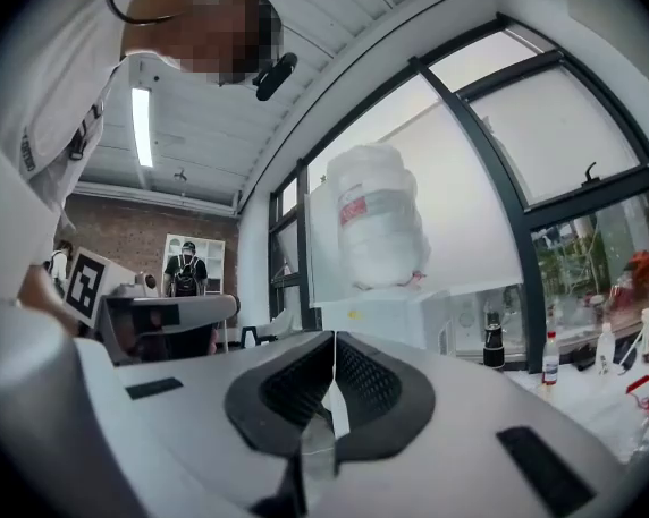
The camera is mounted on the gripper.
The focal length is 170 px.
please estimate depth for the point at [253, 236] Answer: 2.48 m
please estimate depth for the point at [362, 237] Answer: 0.45 m
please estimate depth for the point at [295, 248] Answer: 2.15 m
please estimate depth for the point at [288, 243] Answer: 2.30 m
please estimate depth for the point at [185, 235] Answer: 2.69 m
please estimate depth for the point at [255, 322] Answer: 2.27 m
